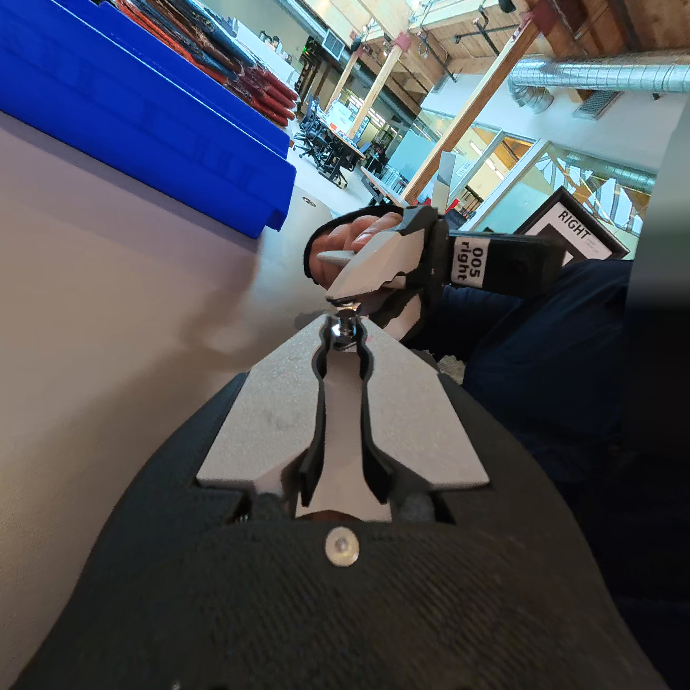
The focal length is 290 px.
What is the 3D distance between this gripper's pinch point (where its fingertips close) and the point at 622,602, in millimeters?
289

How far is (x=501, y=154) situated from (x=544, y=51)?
130.6 cm

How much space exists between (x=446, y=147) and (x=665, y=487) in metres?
4.699

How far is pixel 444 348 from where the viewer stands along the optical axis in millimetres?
476

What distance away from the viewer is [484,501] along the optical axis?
6.0 cm

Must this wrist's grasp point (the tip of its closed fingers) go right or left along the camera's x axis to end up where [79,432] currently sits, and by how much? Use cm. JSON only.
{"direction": "left", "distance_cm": 12.1}

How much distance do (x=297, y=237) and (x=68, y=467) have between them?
41.8 cm

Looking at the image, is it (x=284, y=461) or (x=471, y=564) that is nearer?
(x=471, y=564)

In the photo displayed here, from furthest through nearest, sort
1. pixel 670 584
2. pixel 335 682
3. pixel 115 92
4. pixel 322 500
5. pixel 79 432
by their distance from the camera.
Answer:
pixel 115 92 > pixel 670 584 > pixel 322 500 > pixel 79 432 > pixel 335 682

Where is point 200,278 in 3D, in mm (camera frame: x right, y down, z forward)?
(-129, -59, 257)

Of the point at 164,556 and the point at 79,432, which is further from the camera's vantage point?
the point at 79,432

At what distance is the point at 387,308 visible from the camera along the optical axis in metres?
0.191

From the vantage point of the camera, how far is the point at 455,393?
3.44 inches

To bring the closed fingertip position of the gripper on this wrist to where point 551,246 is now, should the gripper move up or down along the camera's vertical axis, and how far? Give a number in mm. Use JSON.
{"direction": "up", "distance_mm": 52}

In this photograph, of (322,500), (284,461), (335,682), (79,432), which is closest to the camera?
(335,682)

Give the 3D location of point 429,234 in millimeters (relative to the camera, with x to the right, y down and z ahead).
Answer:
(61, -80, 211)

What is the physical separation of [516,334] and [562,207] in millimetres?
582

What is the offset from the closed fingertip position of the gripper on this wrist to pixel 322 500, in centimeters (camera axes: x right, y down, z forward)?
(-1.3, 11.1, 2.6)

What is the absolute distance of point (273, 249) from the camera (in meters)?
0.386

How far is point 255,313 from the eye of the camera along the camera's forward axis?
10.59 inches

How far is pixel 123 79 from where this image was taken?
0.816ft

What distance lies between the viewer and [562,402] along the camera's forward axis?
0.293 m

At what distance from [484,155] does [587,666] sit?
5985mm

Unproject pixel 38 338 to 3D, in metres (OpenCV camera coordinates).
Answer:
(-0.159, -0.003, 0.150)

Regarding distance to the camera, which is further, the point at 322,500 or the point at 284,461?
the point at 322,500

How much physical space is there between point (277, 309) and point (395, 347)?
20.9cm

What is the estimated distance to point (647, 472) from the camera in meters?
0.229
